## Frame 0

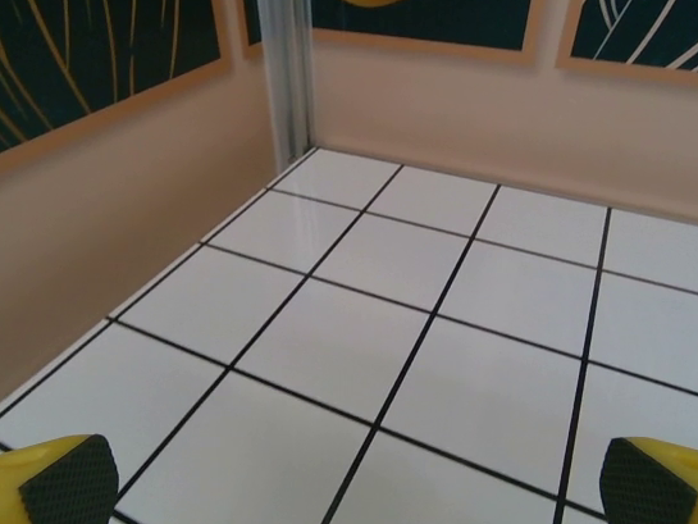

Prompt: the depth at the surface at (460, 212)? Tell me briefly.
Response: The depth of the surface at (460, 212) is 45.5 centimeters.

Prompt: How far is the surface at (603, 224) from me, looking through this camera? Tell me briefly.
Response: The camera depth at the surface at (603, 224) is 43.5 centimeters.

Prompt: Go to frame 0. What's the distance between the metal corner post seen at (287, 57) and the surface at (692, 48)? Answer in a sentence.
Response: The distance of the metal corner post seen at (287, 57) from the surface at (692, 48) is about 36.5 centimeters.

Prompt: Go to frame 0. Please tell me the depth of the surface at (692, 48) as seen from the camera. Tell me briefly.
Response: The depth of the surface at (692, 48) is 39.7 centimeters.

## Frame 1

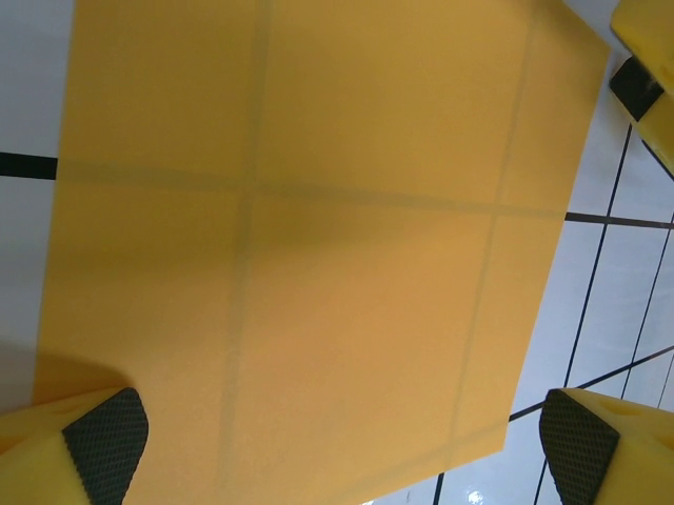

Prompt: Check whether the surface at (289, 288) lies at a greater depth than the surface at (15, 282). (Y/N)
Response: Y

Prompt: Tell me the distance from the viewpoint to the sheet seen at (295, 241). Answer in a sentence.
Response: In camera coordinates, the sheet seen at (295, 241) has a depth of 10.8 centimeters.

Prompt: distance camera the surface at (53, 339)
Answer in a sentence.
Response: From the lens, the surface at (53, 339) is about 8.1 centimeters away.

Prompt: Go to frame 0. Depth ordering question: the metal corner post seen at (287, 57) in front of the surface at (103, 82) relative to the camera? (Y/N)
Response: N

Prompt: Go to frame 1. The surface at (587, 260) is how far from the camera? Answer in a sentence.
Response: Seen from the camera, the surface at (587, 260) lies at a depth of 21.1 centimeters.

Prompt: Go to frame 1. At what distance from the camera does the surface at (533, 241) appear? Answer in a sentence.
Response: The distance between the lens and the surface at (533, 241) is 17.7 centimeters.

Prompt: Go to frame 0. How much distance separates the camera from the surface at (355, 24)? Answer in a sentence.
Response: The distance from the camera to the surface at (355, 24) comes out to 50.9 centimeters.

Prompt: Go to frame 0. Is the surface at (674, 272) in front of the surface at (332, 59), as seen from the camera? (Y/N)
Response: Y

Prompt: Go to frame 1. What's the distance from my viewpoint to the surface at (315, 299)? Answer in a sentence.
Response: The distance between the lens and the surface at (315, 299) is 11.6 centimeters.

